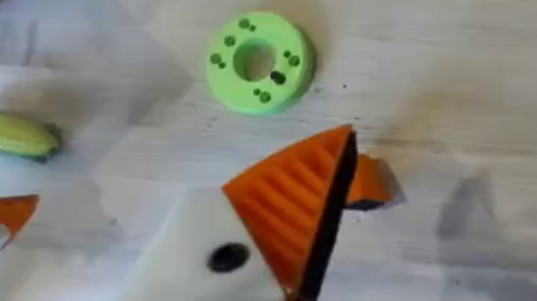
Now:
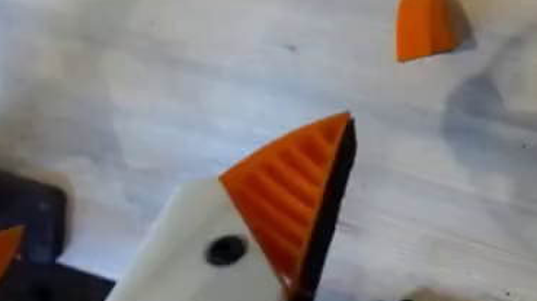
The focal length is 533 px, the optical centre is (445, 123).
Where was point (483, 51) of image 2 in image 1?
[411, 203]
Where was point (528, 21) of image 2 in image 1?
[445, 171]
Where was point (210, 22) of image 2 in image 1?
[170, 209]
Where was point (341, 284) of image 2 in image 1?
out of view
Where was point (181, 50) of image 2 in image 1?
[142, 237]
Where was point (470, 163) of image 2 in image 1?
out of view
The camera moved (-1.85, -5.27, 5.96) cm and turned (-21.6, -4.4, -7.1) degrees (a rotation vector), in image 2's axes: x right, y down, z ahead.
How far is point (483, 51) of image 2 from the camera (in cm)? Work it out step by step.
Match in image 1: (411, 203)
Lens distortion: small
With the camera's turn undone = (411, 203) rotated by (21.6, 4.4, 7.1) degrees = (455, -3)
Shift in y = -3 - 51 = -54 px
Pixels from centre = -3 - 123 = -126 px
Depth = (focal length * move down - pixels from centre * move ahead) / shift = (533 * (-5.27) - (-126) * 5.96) / (-54) = (-2808.91 - (-750.96)) / (-54) = -2057.95 / (-54) = 38.1 cm
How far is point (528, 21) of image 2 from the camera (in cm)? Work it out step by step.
Match in image 1: (445, 171)
Lens distortion: small
With the camera's turn undone = (445, 171) rotated by (21.6, 4.4, 7.1) degrees = (494, -32)
Shift in y = -32 - 21 = -53 px
Pixels from centre = -32 - 123 = -155 px
Depth = (focal length * move down - pixels from centre * move ahead) / shift = (533 * (-5.27) - (-155) * 5.96) / (-53) = (-2808.91 - (-923.8)) / (-53) = -1885.11 / (-53) = 35.6 cm
